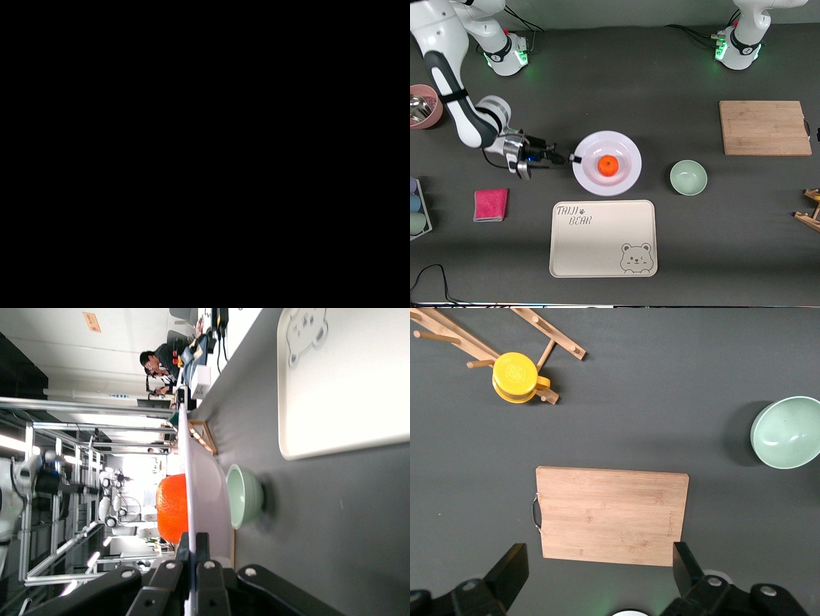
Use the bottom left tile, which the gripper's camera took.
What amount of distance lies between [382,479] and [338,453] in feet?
0.231

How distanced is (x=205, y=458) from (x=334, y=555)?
0.813ft

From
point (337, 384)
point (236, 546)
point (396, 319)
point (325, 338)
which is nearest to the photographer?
point (396, 319)

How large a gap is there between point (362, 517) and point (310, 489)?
0.100 meters

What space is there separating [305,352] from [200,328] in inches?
44.45

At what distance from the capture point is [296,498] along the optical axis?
0.411 m

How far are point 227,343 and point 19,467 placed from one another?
0.755 m

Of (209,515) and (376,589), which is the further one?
(376,589)

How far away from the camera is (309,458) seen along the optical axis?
0.380 metres

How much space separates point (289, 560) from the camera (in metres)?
0.425

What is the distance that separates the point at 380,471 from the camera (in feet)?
0.843

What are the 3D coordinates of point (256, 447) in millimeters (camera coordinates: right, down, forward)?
(115, -38, 583)

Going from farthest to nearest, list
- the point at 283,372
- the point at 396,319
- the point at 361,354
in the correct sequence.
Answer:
1. the point at 283,372
2. the point at 361,354
3. the point at 396,319

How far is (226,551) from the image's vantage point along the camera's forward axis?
165 millimetres

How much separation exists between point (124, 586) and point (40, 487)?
0.756 metres

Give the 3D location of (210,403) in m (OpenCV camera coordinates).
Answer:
(0.018, -0.253, 1.066)

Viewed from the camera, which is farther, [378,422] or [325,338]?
[325,338]

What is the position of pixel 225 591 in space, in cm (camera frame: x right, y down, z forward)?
(0.7, 4.9, 9.4)

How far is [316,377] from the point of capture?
0.364m

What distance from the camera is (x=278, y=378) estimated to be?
463mm

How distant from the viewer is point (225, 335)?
0.901 metres

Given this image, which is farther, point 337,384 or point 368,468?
point 337,384

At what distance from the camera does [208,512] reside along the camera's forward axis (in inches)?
6.43
